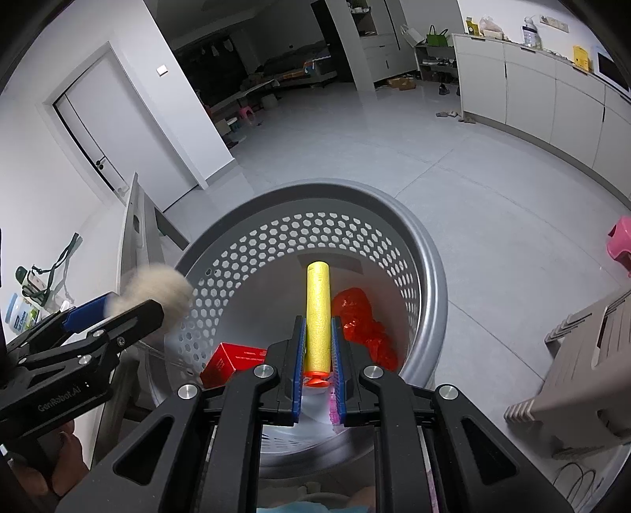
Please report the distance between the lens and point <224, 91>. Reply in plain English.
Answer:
It's about 4.87 m away.
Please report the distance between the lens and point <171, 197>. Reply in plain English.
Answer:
It's about 2.26 m away.
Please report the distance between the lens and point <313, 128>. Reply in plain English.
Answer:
It's about 2.21 m away.
